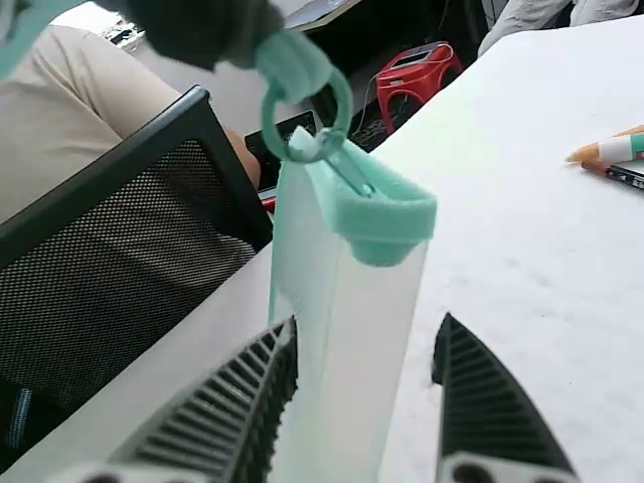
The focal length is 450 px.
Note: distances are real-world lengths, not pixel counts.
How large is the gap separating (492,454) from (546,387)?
0.188m

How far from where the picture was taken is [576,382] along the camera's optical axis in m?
0.238

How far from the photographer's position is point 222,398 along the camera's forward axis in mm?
99

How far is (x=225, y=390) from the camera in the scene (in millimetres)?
102

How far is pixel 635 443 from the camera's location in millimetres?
204

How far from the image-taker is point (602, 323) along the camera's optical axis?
0.256 metres

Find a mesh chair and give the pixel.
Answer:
(112,273)

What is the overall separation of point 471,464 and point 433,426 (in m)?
0.197

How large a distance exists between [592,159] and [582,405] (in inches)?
8.21

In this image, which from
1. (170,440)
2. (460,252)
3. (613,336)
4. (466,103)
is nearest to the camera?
(170,440)

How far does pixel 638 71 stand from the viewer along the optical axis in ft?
1.396

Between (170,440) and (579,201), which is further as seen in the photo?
(579,201)

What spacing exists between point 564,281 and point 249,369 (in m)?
0.249

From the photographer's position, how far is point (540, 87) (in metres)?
0.494

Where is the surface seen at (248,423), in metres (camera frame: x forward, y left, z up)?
(0.094, 0.016, -0.037)

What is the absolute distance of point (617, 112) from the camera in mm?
395

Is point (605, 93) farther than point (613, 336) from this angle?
Yes

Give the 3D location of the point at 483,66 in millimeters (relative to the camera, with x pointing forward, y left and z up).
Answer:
(612, -215, 235)

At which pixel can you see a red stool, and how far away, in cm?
[418, 75], 172.9 cm
